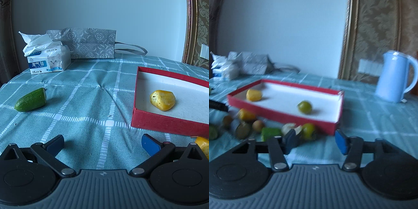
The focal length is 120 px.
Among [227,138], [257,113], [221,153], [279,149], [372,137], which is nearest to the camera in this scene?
[279,149]

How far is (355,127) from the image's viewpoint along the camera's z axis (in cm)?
28.1

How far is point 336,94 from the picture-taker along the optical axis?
1.330ft

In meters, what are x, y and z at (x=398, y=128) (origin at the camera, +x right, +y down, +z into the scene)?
(0.251, 0.072, 0.285)

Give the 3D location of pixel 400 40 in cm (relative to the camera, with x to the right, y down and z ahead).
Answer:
(65.0, -47.9, 62.1)

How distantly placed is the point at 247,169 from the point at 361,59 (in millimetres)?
816

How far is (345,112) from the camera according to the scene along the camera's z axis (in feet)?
1.146

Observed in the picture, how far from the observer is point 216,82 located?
1.509ft

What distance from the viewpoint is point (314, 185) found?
0.146 ft

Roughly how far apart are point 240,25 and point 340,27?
2.794 feet

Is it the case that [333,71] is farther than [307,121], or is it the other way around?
[333,71]

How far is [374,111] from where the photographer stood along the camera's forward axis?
368 mm

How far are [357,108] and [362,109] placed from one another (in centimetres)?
1.9

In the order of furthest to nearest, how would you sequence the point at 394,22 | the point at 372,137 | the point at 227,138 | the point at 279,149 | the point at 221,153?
1. the point at 394,22
2. the point at 372,137
3. the point at 227,138
4. the point at 221,153
5. the point at 279,149

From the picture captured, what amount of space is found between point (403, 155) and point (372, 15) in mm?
877

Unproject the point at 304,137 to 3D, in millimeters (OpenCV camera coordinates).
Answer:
(-17, 61, 216)

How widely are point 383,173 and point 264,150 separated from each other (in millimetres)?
82

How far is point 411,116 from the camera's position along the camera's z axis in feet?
1.177

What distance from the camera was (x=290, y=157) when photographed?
185mm

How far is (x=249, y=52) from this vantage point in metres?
0.567

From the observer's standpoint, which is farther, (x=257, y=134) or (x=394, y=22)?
(x=394, y=22)

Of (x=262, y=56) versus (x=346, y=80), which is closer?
(x=262, y=56)

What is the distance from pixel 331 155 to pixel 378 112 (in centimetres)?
26.0
